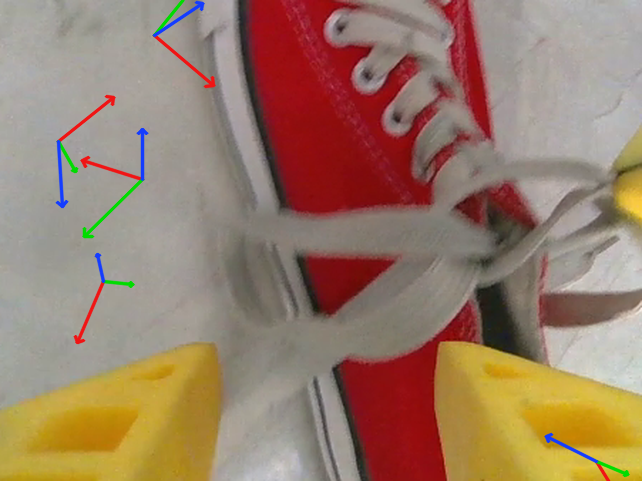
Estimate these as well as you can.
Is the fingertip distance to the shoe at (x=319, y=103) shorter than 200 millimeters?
yes
